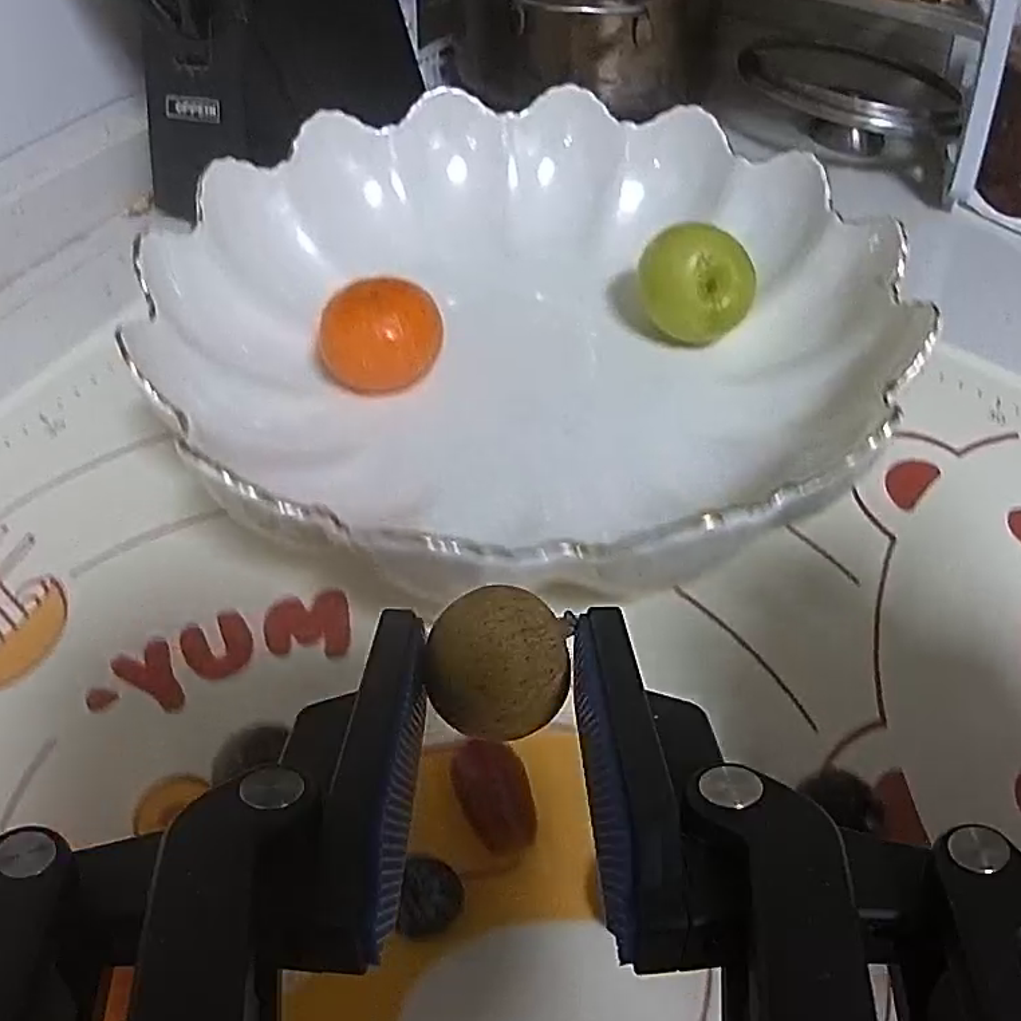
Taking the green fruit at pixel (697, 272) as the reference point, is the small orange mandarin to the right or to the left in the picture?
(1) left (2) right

1

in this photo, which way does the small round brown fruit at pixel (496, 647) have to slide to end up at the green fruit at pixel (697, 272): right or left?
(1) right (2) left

1

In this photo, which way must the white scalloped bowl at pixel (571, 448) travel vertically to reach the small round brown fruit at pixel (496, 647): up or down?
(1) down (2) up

1

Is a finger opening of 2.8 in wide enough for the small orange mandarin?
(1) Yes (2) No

1

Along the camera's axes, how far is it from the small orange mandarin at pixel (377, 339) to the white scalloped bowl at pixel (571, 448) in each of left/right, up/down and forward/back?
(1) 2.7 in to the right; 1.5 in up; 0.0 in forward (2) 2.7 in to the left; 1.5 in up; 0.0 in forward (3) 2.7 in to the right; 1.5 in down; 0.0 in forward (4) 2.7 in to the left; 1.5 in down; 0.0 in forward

3

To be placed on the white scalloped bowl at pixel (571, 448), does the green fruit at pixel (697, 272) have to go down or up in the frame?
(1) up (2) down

2

